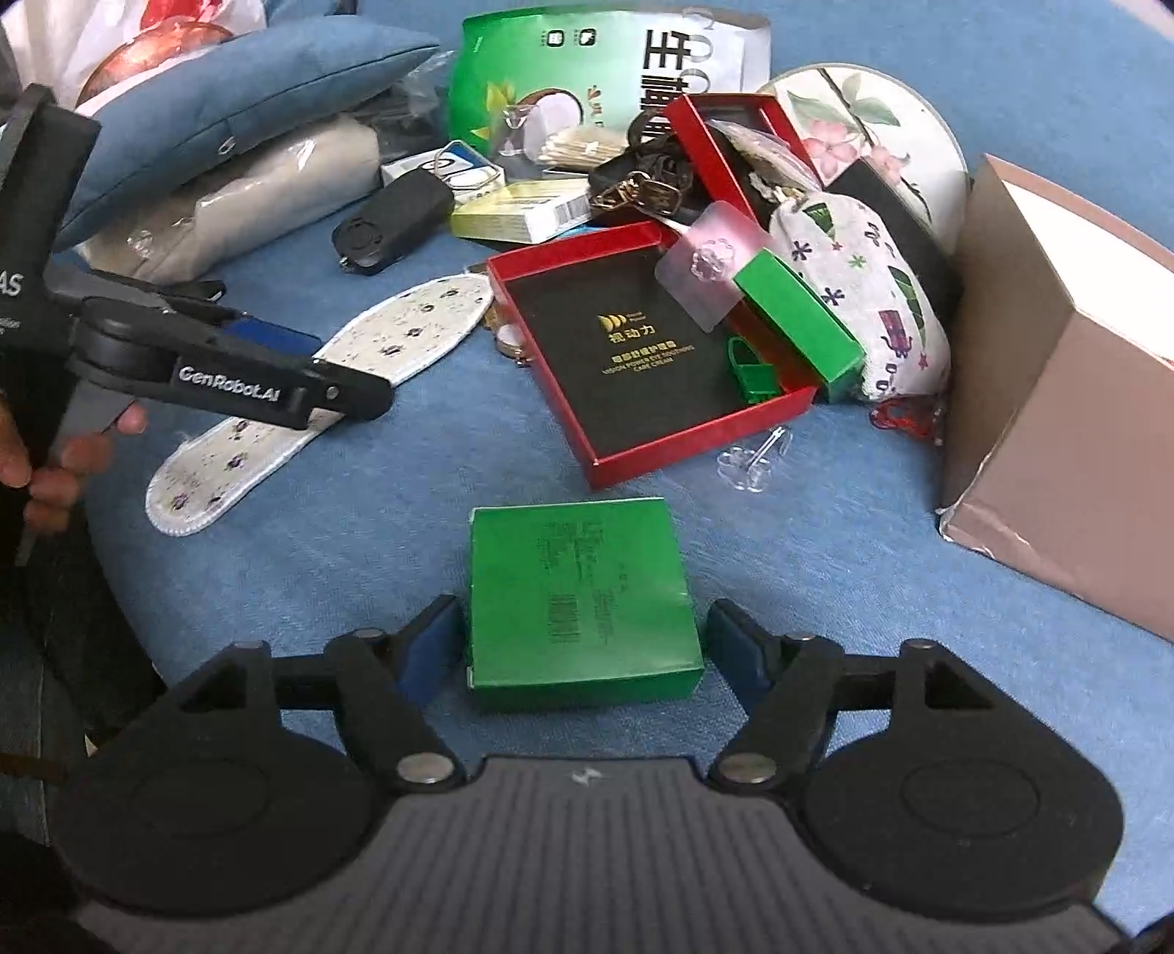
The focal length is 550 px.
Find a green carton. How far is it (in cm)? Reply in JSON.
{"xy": [580, 601], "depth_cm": 13.3}
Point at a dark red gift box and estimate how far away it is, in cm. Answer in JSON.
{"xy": [511, 266], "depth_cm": 26.3}
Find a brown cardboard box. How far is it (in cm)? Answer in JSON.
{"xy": [1057, 485], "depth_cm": 15.0}
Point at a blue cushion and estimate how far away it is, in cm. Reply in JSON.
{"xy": [271, 81], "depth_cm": 25.2}
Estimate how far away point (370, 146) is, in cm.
38.3
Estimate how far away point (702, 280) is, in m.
0.254
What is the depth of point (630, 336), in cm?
24.6
